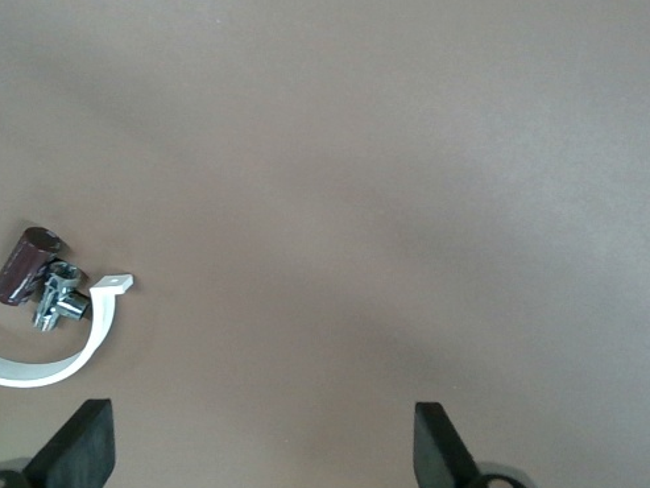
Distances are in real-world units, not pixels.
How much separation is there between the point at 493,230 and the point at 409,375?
14.4cm

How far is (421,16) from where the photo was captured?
35.1 cm

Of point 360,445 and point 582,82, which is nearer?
point 582,82

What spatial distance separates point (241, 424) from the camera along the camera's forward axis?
0.463 meters

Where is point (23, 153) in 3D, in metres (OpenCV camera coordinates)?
(-0.230, -0.069, 0.374)

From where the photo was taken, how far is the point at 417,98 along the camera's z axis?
370 mm

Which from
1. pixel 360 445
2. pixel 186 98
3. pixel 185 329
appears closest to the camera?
pixel 186 98

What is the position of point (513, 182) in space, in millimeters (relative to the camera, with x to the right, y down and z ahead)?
(142, -46, 393)

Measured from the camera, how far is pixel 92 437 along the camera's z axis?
0.433 ft

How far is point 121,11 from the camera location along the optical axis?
343 millimetres

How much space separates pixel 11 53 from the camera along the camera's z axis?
0.349m

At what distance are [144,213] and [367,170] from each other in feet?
0.577

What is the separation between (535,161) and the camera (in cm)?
38.8

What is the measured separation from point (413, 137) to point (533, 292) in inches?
6.44

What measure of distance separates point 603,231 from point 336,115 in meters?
0.227

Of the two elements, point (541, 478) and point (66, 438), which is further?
point (541, 478)

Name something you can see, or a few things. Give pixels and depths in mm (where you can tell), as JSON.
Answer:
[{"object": "small metal fitting", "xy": [58, 297], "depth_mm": 395}, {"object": "white half-ring", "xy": [12, 372]}]

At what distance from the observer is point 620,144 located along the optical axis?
0.386 metres
